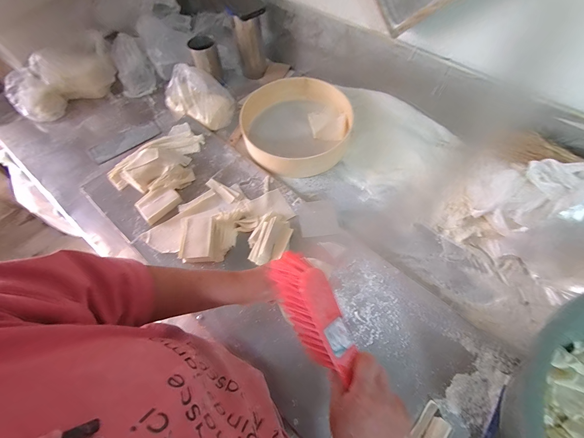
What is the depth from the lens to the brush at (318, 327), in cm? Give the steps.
Edge pixels: (282, 253), (348, 385)
Real span across the view ~ 17.9 cm
Apparent span = sqrt((348 - 282)**2 + (385 - 253)**2) = 148 px
Focal length ~ 270 px
Distance from the camera = focal length * real span / apparent span = 270 * 17.9 / 148 = 32.7 cm
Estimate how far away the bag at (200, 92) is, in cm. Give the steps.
Edge pixels: (168, 82), (234, 112)
Real span across the view ~ 21.0 cm
Apparent span = sqrt((234 - 168)**2 + (112 - 82)**2) = 72 px
Distance from the camera = focal length * real span / apparent span = 270 * 21.0 / 72 = 78.8 cm
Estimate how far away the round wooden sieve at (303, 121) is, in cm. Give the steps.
Edge pixels: (239, 126), (353, 126)
Real span across the view ~ 31.5 cm
Apparent span = 353 - 239 = 114 px
Distance from the camera = focal length * real span / apparent span = 270 * 31.5 / 114 = 74.6 cm
